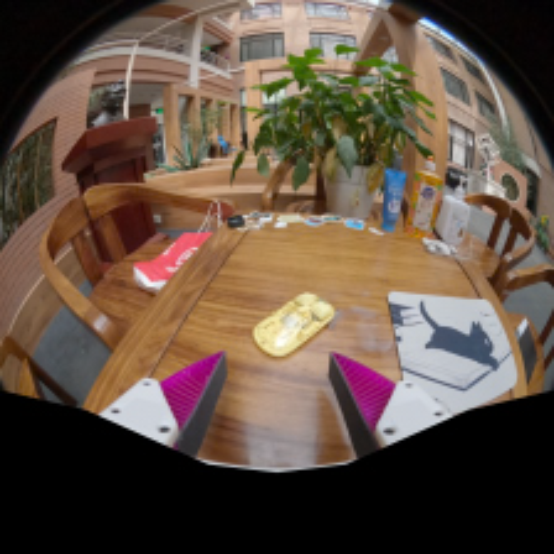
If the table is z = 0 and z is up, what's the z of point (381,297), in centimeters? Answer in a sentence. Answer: Its height is 0.0 cm.
